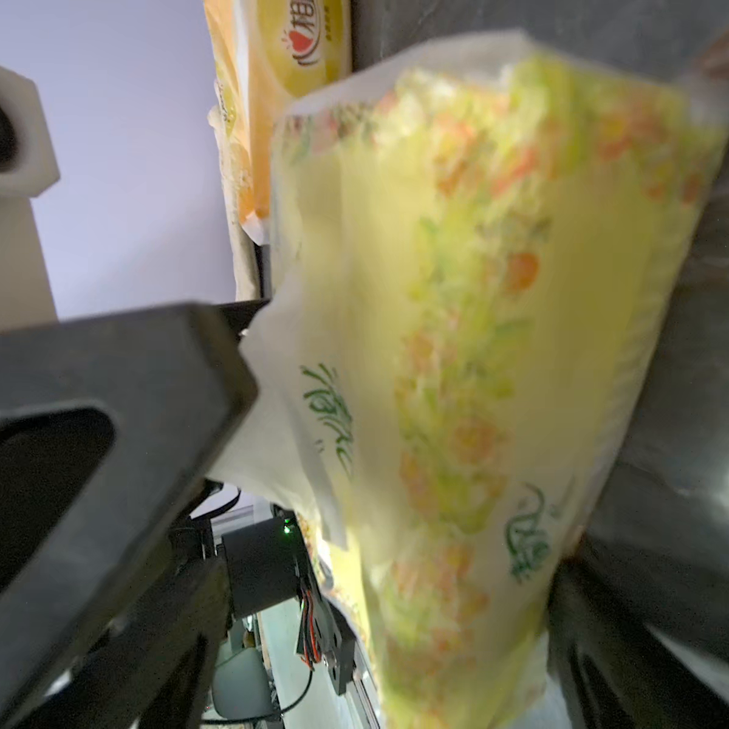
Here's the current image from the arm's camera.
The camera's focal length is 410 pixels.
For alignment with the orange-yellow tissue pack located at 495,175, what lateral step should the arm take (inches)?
To be in line with the orange-yellow tissue pack located at 495,175, the fingertips should slide 0.6 inches to the right.
